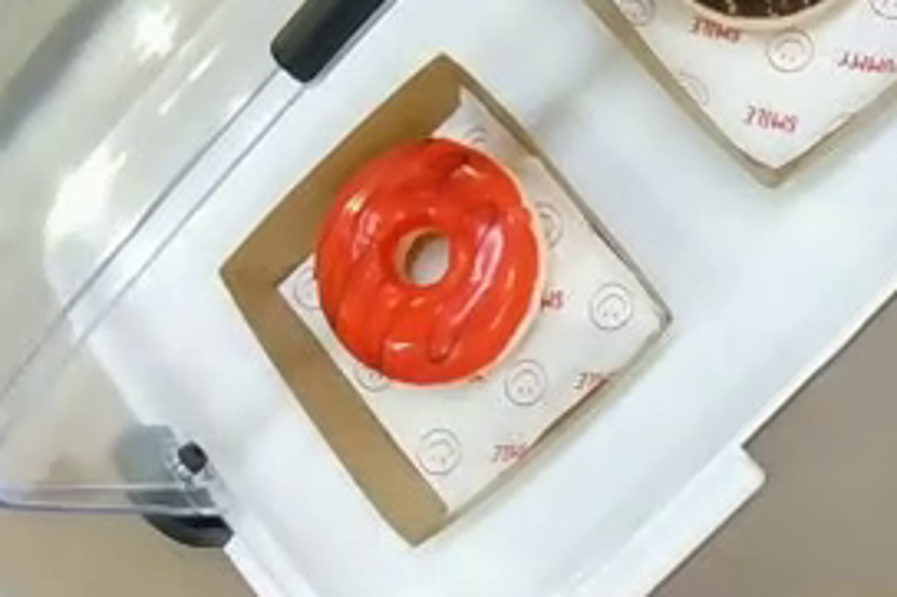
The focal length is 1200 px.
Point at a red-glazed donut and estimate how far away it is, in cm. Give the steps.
Position in the image: (427, 331)
Endpoints: (377, 160), (481, 370)
Apparent span = √((481 - 377)² + (370 - 160)²) = 234 px
Physical span ≈ 9.1 cm
Depth = focal length · physical span / apparent span = 1200 · 9.1 / 234 = 46.7 cm
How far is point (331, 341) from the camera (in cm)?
47.8
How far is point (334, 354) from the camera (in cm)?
47.8
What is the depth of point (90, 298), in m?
0.324
